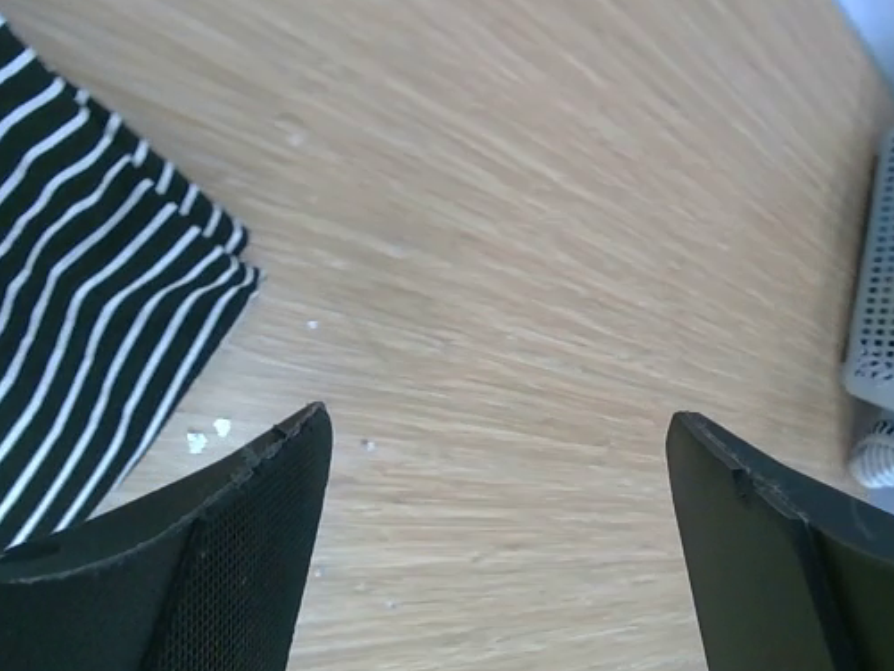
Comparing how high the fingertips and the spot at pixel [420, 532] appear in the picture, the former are higher.
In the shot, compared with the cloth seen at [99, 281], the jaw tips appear lower.
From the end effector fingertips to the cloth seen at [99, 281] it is 14 cm.
